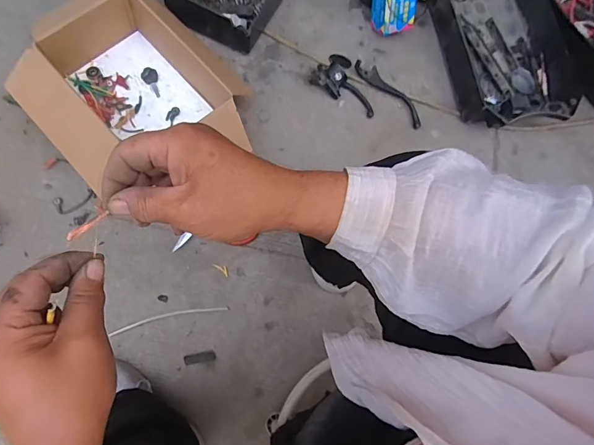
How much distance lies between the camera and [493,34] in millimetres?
985

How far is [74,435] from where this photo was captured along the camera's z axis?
8.16 inches

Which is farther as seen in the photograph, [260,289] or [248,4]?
[248,4]

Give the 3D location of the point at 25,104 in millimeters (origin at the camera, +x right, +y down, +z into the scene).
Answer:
(-503, -218, 693)

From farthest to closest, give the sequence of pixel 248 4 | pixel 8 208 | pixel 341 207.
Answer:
pixel 248 4, pixel 8 208, pixel 341 207

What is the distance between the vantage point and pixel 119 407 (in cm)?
57.0

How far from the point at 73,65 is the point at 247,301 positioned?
61.4cm

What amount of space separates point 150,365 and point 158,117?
496 mm

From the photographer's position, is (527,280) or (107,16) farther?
(107,16)

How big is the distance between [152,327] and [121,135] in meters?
0.391

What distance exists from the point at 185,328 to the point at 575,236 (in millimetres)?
647

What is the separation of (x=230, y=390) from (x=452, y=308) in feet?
1.827

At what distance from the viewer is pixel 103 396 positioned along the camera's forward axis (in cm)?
22.3

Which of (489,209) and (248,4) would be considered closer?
(489,209)

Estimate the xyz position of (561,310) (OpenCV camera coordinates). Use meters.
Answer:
(0.154, 0.052, 0.262)

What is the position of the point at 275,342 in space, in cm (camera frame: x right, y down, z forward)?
(-4.4, 22.6, 76.8)

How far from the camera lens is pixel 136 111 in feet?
2.656

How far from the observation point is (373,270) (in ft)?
0.955

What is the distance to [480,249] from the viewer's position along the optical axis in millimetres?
273

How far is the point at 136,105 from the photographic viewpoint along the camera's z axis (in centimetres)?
81.2

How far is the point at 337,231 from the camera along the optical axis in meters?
0.266

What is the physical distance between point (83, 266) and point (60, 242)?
0.584 meters

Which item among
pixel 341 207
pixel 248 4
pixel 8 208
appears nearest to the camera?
pixel 341 207
